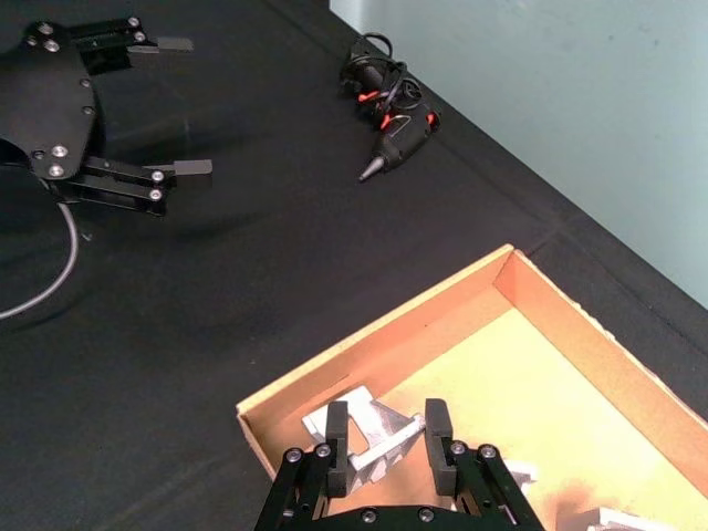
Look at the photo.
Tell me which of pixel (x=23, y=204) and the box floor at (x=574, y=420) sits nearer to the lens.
The box floor at (x=574, y=420).
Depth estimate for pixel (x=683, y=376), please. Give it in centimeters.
29.5 centimeters.
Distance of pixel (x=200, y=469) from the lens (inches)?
8.8 inches.
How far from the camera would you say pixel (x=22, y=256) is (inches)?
11.2 inches.
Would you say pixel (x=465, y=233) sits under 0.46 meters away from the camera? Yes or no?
Yes.
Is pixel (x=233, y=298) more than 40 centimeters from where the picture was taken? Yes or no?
No.
